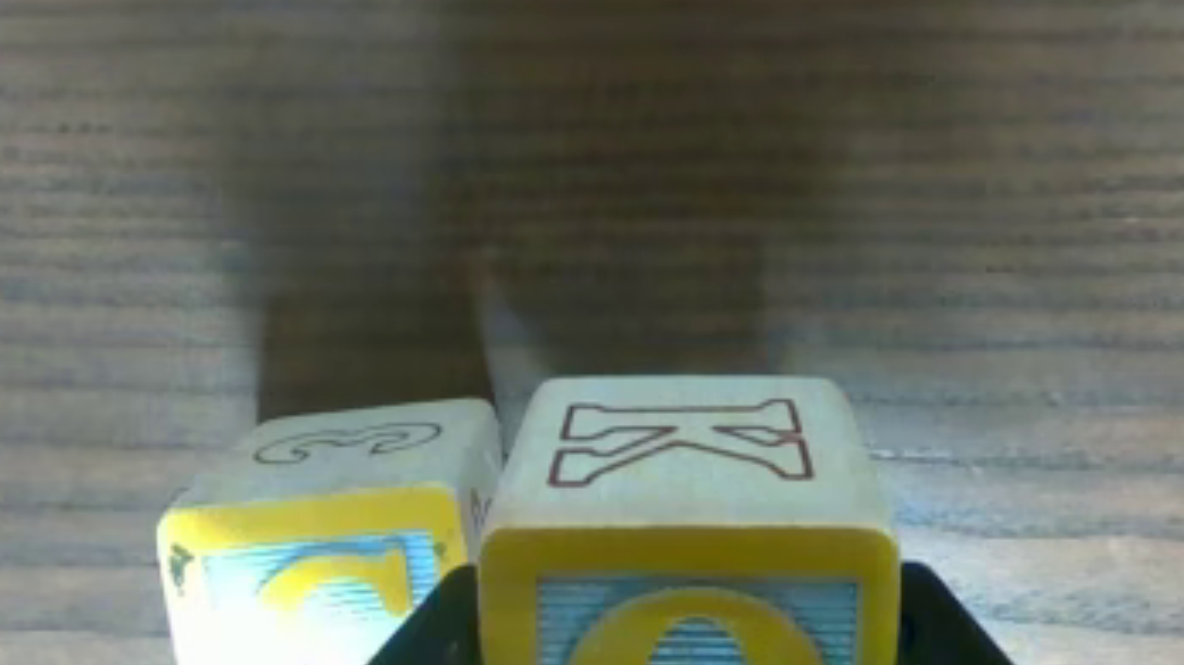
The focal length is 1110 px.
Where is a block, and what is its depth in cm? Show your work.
Location: (684, 560)
Edge pixels: (482, 617), (895, 617)
Span in pixels = 895 − 482 = 413 px
True span ≈ 2.9 cm
Depth = focal length × true span / span in pixels = 1110 × 2.9 / 413 = 7.8 cm
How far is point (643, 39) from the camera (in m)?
0.131
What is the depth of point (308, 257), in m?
0.133
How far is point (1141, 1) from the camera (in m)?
0.132
